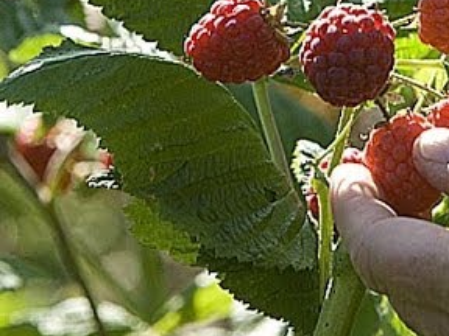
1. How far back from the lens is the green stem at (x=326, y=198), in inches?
19.3
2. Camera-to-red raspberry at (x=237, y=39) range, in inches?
18.8
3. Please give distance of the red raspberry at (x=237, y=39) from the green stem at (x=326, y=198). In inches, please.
1.6
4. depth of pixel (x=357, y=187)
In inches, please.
18.6
